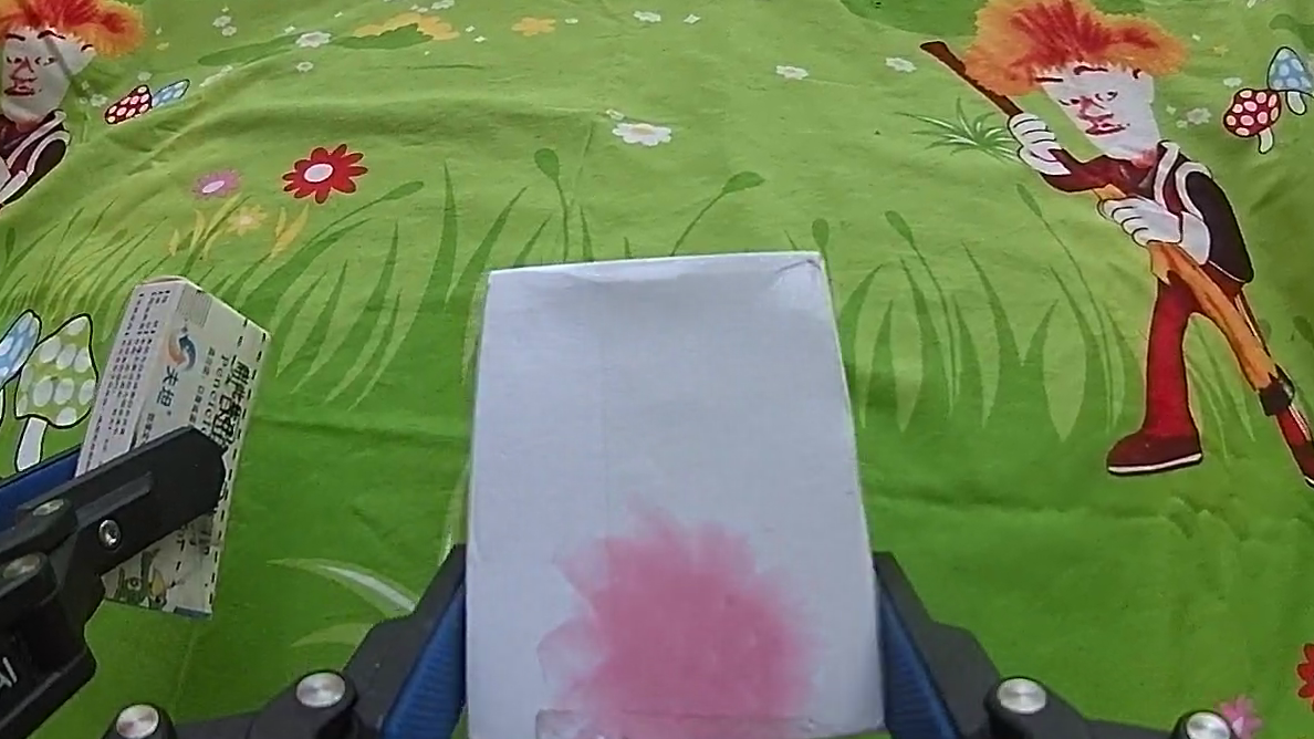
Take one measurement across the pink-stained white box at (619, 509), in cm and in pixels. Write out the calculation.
Real size ≈ 6.5 cm
Endpoints: (467, 518), (861, 496)
Apparent size = √((861 - 467)² + (518 - 496)²) = 395 px
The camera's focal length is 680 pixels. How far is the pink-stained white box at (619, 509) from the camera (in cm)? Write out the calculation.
Depth = focal length · real size / apparent size = 680 · 6.5 / 395 = 11.2 cm
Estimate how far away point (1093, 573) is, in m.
0.153
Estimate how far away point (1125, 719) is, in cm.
13.1
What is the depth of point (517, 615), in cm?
10.0
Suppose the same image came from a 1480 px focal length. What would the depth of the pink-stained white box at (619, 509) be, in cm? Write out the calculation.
Depth = focal length · real size / apparent size = 1480 · 6.5 / 395 = 24.4 cm
